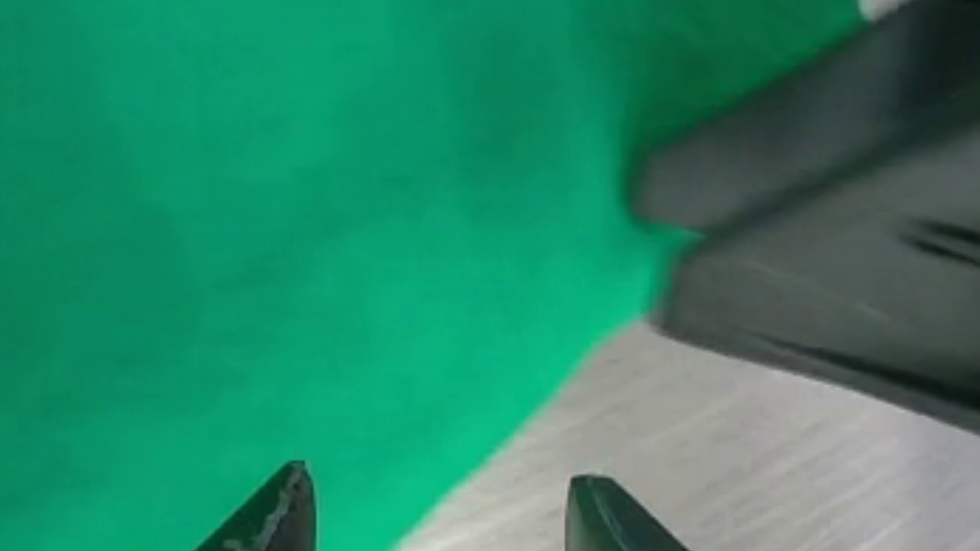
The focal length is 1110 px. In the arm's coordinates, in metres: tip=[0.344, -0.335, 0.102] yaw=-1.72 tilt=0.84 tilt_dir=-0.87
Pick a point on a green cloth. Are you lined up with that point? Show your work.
Green cloth: at (120, 86)
Where the gripper would land, going straight down: (199, 355)
Gap right in the picture: about -0.012 m
Gap up in the picture: about 0.051 m
Picture right, in the arm's axes = (cos(yaw), sin(yaw)) = (cos(-1.72), sin(-1.72)) = (-0.149, -0.989)
Picture up, in the arm's axes = (-sin(yaw), cos(yaw)) = (0.989, -0.149)
Move = gap right * picture right + gap up * picture up = -0.012 * (-0.149, -0.989) + 0.051 * (0.989, -0.149) = (0.052, 0.004) m
Goal = tip + move = (0.344, -0.335) + (0.052, 0.004) = (0.396, -0.331) m
Length of the move = sqrt(0.052^2 + 0.004^2) = 0.052 m
Lined up (within 0.02 m)? 0.052 >= 0.02, so no
